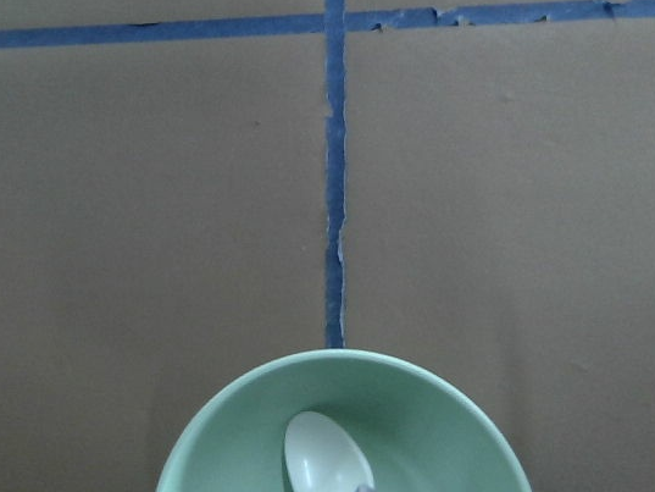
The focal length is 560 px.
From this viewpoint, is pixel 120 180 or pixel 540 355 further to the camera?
pixel 120 180

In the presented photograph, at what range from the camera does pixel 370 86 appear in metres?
0.271

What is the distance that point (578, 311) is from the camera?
25.2 cm

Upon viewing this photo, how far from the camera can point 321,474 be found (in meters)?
0.238

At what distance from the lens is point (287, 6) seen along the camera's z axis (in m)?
0.280

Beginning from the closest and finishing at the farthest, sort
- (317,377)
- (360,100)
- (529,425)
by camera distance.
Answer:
(317,377) < (529,425) < (360,100)

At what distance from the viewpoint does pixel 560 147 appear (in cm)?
26.1

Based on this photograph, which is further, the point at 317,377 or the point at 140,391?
the point at 140,391

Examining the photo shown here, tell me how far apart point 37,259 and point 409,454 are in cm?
19.8

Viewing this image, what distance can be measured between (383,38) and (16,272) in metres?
0.212

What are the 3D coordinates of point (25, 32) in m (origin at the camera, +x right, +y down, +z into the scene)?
(-0.156, -0.110, 0.290)

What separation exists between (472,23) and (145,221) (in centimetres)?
18.3

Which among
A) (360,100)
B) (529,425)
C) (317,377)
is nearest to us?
(317,377)

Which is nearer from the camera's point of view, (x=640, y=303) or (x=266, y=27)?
(x=640, y=303)

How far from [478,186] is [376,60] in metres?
0.078

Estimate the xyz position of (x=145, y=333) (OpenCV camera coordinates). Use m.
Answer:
(-0.086, 0.042, 0.266)

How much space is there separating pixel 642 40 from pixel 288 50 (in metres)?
0.165

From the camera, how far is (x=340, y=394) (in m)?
0.228

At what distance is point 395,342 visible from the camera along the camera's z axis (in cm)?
25.7

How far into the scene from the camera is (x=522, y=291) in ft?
0.835

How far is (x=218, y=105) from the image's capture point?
0.907 feet

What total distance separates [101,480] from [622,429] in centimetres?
23.6

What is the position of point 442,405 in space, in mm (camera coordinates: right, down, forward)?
(42, 58, 205)
